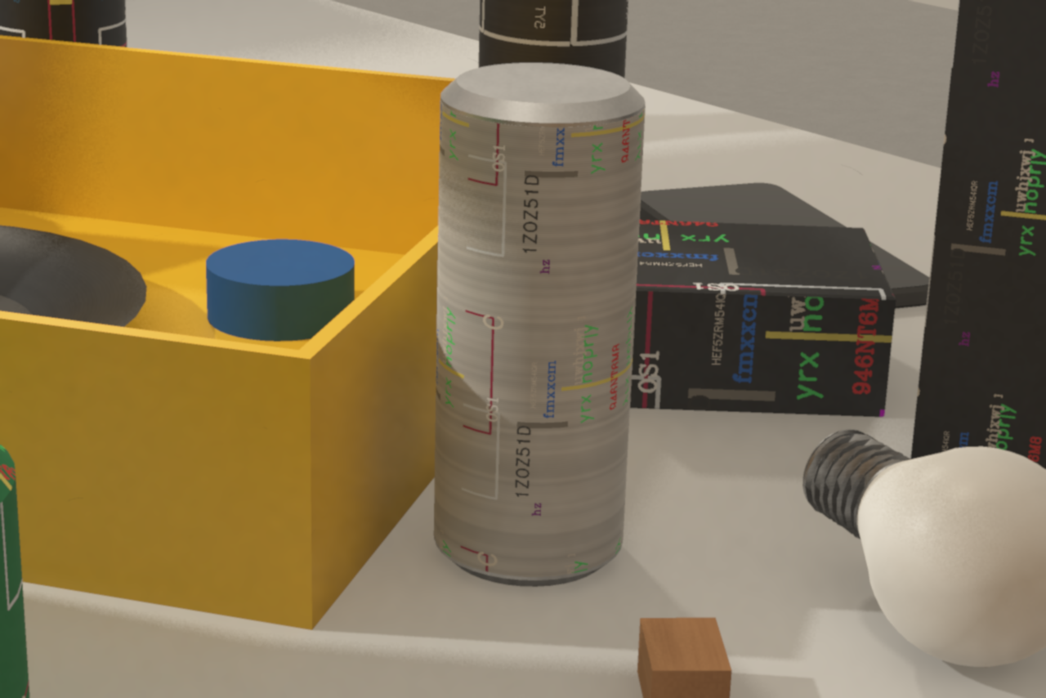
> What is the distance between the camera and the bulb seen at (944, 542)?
49.3 cm from the camera.
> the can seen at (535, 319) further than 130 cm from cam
no
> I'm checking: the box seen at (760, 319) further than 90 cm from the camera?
no
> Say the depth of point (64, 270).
Depth: 74.5 cm.
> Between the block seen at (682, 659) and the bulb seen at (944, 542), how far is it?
My estimate is 6.9 cm.
